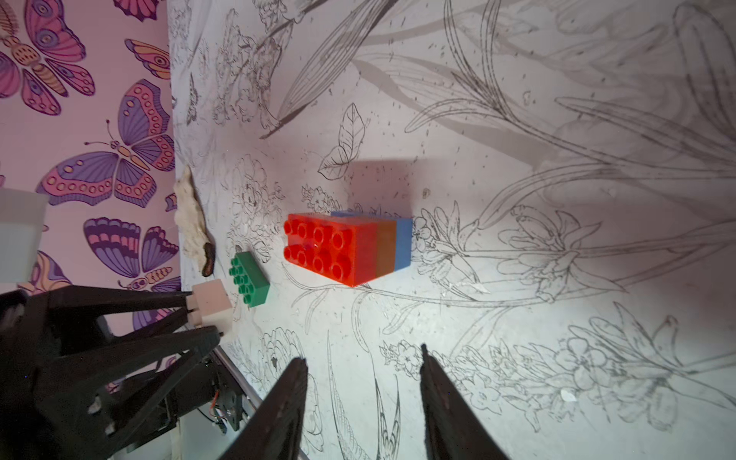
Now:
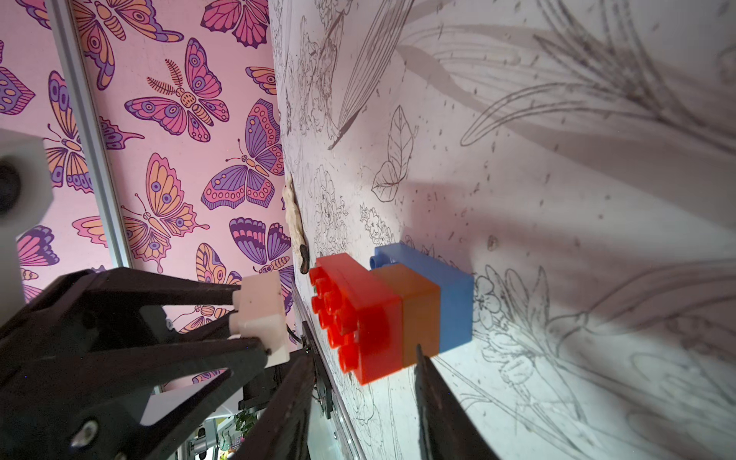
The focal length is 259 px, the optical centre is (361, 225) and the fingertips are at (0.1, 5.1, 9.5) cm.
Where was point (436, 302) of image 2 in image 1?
[393, 232]
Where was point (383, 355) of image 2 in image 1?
[365, 264]
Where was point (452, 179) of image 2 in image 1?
[398, 155]
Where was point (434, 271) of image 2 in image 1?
[386, 218]
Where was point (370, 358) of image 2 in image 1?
[358, 265]
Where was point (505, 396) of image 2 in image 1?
[433, 292]
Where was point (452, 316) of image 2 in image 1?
[402, 245]
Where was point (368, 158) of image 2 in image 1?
[316, 144]
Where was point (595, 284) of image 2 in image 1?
[482, 202]
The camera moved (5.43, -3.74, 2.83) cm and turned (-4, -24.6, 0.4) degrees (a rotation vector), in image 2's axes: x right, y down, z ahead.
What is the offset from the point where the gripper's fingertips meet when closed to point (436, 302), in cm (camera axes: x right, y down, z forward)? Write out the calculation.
Same point in image 1: (393, 232)
Lens distortion: small
Without the rotation = (393, 232) rotated by (4, 24.6, -0.4) degrees = (521, 213)
Shift in y = 213 - 302 = -89 px
Pixels from centre = 213 - 225 = -12 px
Depth = (focal length · move down - pixels from centre · move ahead) / shift = (259 · (-3.74) - (-12) · 2.83) / (-89) = (-968.66 - (-33.96)) / (-89) = -934.7 / (-89) = 10.5 cm
Right of the camera ≈ 3.0 cm
Down from the camera ≈ 2.9 cm
Offset = (right, down, depth) - fingertips = (3.0, 2.9, 10.5) - (0.1, 5.1, 9.5) = (2.9, -2.2, 1.0) cm
Between the fingers? no
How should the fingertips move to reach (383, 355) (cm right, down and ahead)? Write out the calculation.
Same point in image 1: (365, 264)
Lens distortion: small
Without the rotation = (365, 264) rotated by (4, 24.6, -0.4) degrees = (484, 248)
Shift in y = 248 - 355 = -107 px
Pixels from centre = 248 - 225 = 23 px
Depth = (focal length · move down - pixels from centre · move ahead) / shift = (259 · (-3.74) - 23 · 2.83) / (-107) = (-968.66 - 65.09) / (-107) = -1033.75 / (-107) = 9.7 cm
Right of the camera ≈ 0.8 cm
Down from the camera ≈ 4.5 cm
Offset = (right, down, depth) - fingertips = (0.8, 4.5, 9.7) - (0.1, 5.1, 9.5) = (0.7, -0.6, 0.2) cm
Between the fingers? yes
